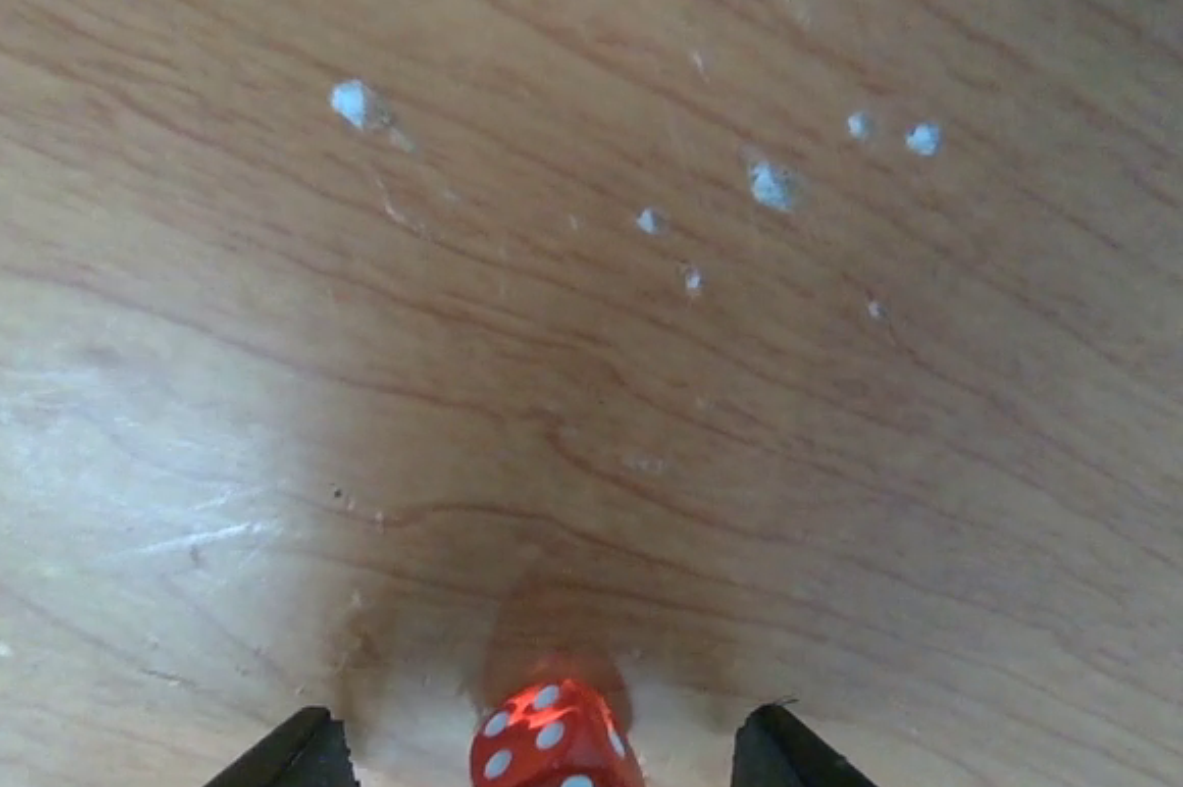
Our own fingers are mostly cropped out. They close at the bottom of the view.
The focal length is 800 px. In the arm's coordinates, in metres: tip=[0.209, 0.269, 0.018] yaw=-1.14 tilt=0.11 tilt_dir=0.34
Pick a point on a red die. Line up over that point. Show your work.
Red die: pixel (555, 771)
Spot straight below the gripper: (540, 748)
Offset right in the picture ≈ 0.002 m
Offset up in the picture ≈ 0.002 m
Picture right, in the arm's axes = (cos(yaw), sin(yaw)) = (cos(-1.14), sin(-1.14)) = (0.418, -0.909)
Picture up, in the arm's axes = (-sin(yaw), cos(yaw)) = (0.909, 0.418)
Move = offset right × picture right + offset up × picture up = 0.002 × (0.418, -0.909) + 0.002 × (0.909, 0.418) = (0.003, -0.001) m
Target = tip + move = (0.209, 0.269) + (0.003, -0.001) = (0.212, 0.268) m
Length of the move = √(0.003² + (-0.001)²) = 0.003 m
Lined up before the move (within 0.02 m)? 0.003 < 0.02, so yes
